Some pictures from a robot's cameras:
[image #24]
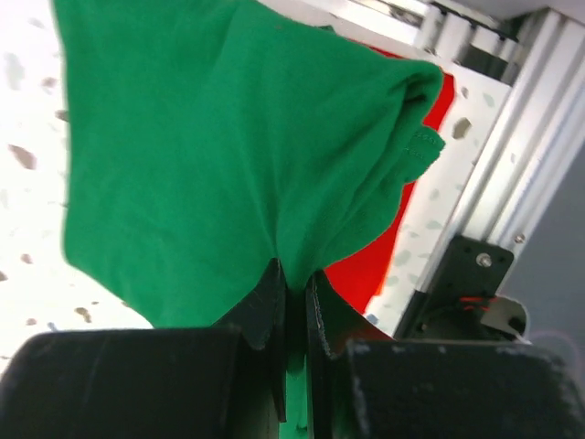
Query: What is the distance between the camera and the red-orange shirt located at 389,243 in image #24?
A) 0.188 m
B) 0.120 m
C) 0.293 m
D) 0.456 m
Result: C
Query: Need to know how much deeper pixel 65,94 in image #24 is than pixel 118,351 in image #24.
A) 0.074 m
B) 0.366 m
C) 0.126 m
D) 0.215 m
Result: D
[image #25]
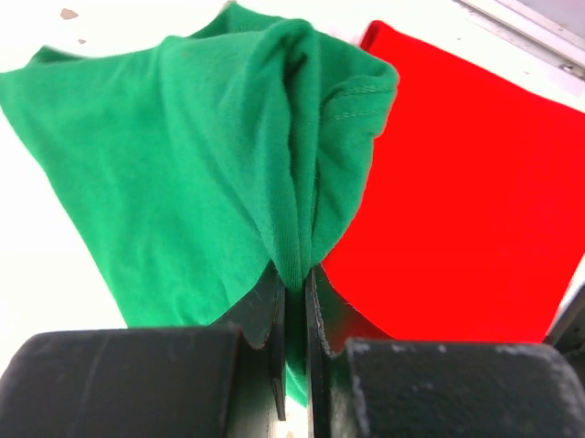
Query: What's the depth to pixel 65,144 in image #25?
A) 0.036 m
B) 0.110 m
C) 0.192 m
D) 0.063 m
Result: C
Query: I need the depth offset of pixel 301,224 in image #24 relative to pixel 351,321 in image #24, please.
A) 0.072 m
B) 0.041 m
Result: B
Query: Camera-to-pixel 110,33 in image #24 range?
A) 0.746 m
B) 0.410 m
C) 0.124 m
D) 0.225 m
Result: D
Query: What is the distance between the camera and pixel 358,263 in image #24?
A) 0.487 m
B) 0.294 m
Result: B
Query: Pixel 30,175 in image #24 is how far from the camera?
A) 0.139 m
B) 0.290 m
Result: B
